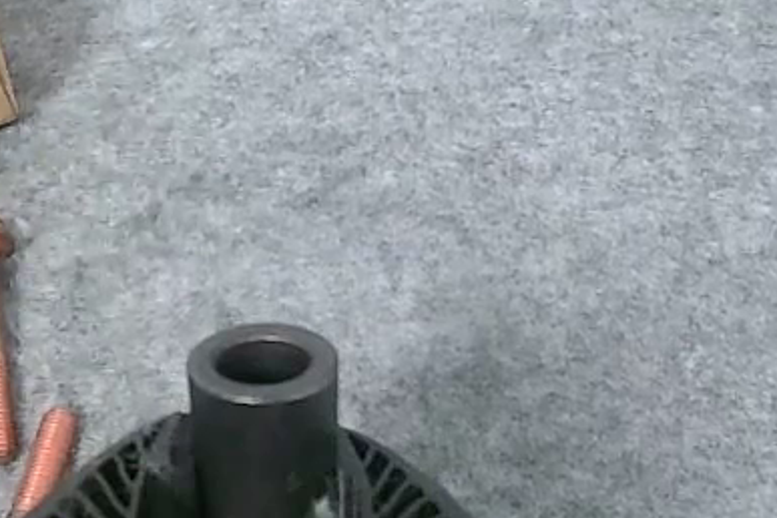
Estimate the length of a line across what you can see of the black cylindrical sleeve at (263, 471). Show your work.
Real span ≈ 1.8 cm
Endpoints: (198, 473), (336, 469)
Span in pixels = √((336 - 198)² + (473 - 469)²) = 138 px
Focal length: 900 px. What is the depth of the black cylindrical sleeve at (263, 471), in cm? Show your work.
Distance = focal length × real span / span in pixels = 900 × 1.8 / 138 = 11.7 cm
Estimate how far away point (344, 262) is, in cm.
27.6
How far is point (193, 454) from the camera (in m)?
0.12
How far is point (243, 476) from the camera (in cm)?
11.5
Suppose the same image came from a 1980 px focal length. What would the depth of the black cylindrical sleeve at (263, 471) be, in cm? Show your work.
Distance = focal length × real span / span in pixels = 1980 × 1.8 / 138 = 25.8 cm
